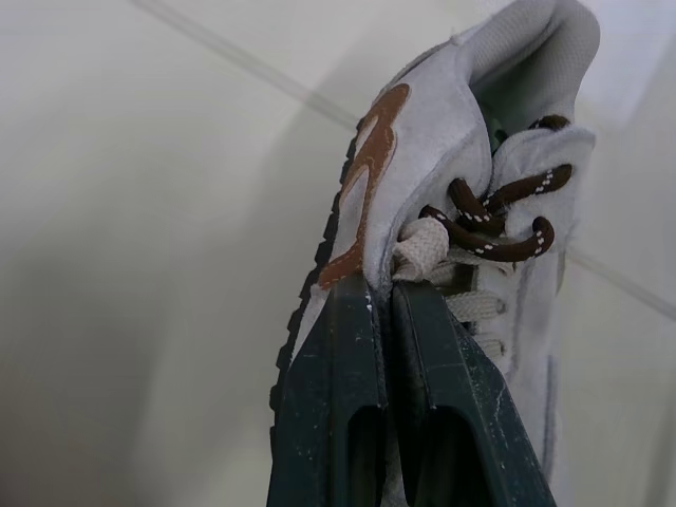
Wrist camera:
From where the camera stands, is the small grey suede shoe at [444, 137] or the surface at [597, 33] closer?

The small grey suede shoe at [444, 137].

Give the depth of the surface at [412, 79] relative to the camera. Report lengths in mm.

Roughly 110mm.

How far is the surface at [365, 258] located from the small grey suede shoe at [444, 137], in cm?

Roughly 3.3cm.

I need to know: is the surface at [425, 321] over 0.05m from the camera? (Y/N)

Y.

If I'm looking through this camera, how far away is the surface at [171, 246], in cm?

Roughly 14.8cm.

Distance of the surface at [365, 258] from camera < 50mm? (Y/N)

N.

